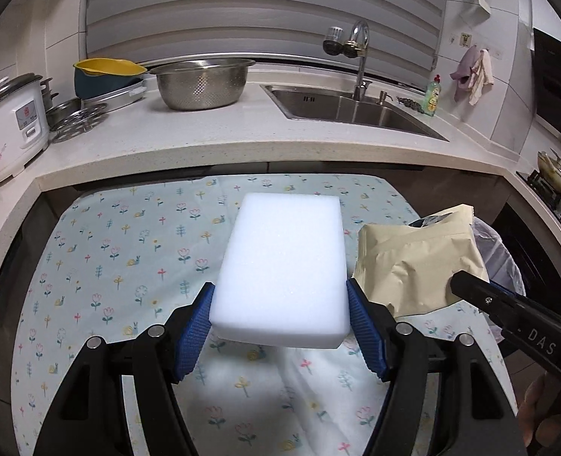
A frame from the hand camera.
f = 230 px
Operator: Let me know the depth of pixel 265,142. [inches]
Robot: 15
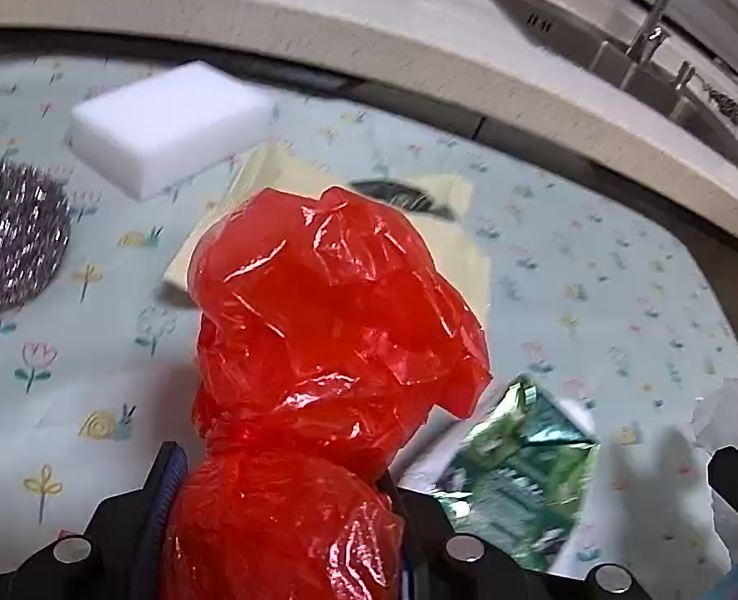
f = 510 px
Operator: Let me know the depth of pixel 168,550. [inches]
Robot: 3
